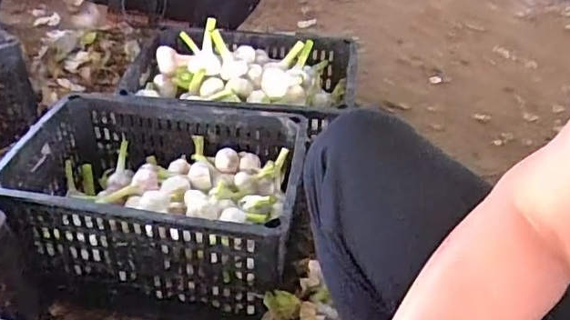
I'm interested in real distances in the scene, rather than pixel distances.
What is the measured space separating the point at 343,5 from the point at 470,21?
504mm

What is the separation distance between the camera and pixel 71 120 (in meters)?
0.980

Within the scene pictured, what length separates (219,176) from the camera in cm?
94.9

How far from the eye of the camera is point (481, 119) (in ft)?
4.677

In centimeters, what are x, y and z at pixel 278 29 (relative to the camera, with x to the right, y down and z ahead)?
(-2.6, -48.1, 199.7)

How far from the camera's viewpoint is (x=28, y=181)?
0.895 m

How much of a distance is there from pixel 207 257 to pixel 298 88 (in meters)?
0.450

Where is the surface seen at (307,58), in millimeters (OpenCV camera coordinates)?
(49, -223, 1193)

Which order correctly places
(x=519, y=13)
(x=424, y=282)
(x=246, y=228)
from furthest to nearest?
(x=519, y=13) → (x=246, y=228) → (x=424, y=282)

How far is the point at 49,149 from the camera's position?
927 mm

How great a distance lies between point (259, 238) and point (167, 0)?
36.72 inches

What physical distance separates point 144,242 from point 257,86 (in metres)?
0.463

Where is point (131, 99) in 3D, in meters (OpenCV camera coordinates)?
(-0.285, -0.112, 1.003)

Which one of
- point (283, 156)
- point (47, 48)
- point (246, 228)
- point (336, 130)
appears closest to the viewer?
point (336, 130)

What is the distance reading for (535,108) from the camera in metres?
1.487

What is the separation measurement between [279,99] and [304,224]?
248 millimetres

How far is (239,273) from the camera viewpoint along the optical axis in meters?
0.795

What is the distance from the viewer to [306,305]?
76.2 centimetres

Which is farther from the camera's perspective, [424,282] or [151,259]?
[151,259]

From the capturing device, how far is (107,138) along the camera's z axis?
1.044 metres

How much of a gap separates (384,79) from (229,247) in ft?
3.246

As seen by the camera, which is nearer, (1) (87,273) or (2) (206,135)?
(1) (87,273)

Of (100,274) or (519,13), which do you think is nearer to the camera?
(100,274)
